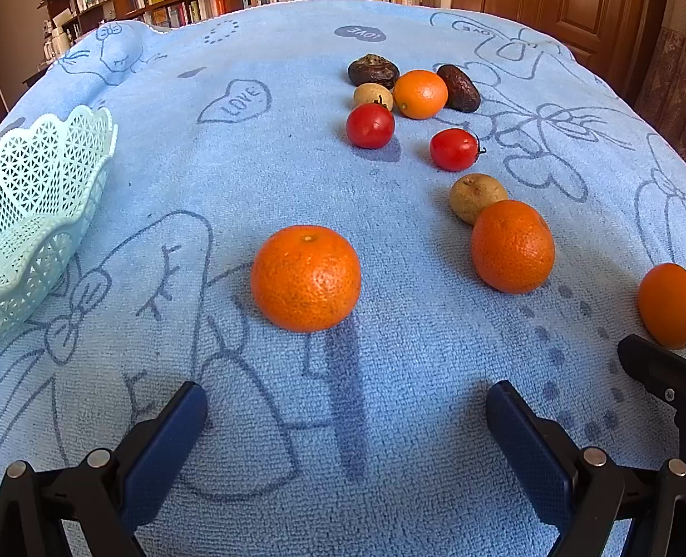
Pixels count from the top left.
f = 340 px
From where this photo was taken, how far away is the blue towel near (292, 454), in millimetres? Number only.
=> 97
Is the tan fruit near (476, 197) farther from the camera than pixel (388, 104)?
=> no
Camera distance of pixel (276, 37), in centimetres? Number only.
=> 35.2
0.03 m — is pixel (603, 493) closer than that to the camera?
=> no
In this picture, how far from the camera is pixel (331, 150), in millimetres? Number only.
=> 197
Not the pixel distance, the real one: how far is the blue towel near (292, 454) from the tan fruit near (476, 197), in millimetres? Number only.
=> 130
